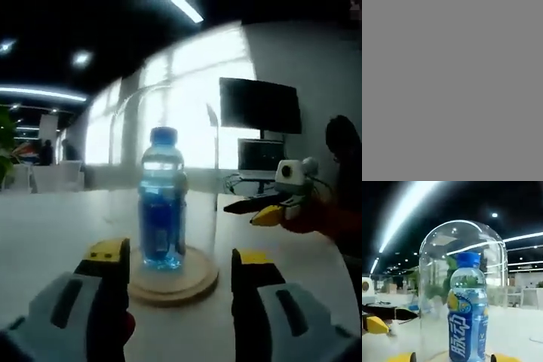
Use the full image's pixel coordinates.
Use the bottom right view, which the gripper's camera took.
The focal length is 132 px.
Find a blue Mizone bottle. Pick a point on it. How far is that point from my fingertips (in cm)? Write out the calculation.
Where the fingertips would meet: at (465, 345), depth ≈ 12.8 cm
Blue Mizone bottle: at (468, 318), depth ≈ 19.4 cm
Ahead = object depth − fingertip depth = 19.4 − 12.8 = 6.6 cm
Right of the fingertips ≈ 1.0 cm
Down from the fingertips ≈ -1.4 cm
Straight-line distance = √(ahead² + right² + down²) = √(6.6² + 1.0² + (-1.4)²) = 6.8 cm
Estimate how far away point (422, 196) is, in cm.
218.5
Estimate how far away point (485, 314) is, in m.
0.208
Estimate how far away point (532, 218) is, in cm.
253.0
